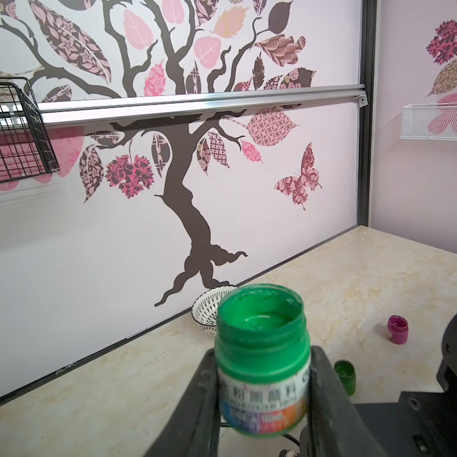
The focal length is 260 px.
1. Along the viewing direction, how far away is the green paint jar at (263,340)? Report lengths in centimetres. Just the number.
7.3
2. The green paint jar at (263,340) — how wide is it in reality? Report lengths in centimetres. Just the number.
2.9
